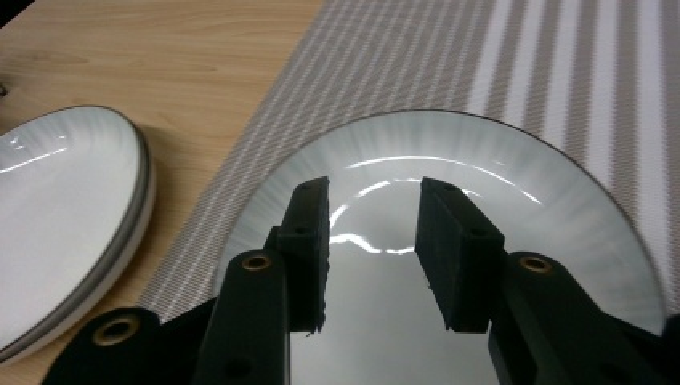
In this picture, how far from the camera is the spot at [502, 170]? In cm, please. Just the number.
17.7

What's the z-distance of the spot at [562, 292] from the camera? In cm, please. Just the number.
6.2

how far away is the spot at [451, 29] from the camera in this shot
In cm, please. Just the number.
26.5

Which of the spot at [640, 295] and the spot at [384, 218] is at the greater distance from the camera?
spot at [384, 218]

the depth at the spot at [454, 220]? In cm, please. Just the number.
8.1

